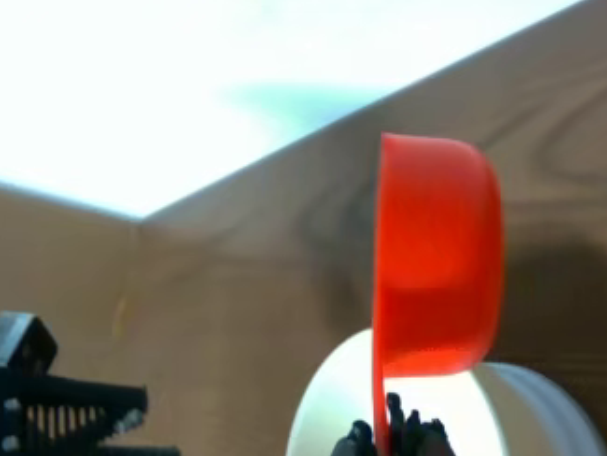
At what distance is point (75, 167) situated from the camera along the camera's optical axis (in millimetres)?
849

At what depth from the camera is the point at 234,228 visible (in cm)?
75.1

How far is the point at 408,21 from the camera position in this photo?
1.456ft

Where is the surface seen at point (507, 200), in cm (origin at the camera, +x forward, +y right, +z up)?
(40.2, 13.9, 1.9)

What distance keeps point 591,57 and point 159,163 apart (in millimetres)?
558

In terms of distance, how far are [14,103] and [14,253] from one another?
349 millimetres

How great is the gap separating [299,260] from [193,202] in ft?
1.05

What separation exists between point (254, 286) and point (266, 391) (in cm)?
12.2

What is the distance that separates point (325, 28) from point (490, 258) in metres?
0.40

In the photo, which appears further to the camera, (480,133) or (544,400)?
(480,133)

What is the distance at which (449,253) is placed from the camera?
3.94 inches

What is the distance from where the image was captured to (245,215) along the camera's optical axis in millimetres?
735

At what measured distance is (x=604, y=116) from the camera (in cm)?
35.4

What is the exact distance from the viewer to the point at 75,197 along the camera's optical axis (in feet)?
3.22

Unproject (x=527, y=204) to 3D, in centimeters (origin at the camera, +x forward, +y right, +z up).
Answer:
(38.5, 14.8, 1.6)

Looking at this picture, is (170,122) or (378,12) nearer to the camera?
(378,12)

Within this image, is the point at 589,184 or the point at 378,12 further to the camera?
the point at 378,12

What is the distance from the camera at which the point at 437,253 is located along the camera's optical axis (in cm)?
10.0

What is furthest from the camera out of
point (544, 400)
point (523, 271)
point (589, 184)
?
point (523, 271)

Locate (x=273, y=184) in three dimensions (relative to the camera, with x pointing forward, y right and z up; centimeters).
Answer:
(69.4, -3.1, 4.9)

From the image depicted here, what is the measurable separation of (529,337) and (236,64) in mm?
338

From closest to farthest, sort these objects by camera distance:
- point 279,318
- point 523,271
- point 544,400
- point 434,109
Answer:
1. point 544,400
2. point 523,271
3. point 434,109
4. point 279,318

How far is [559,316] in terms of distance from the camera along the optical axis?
1.129 feet
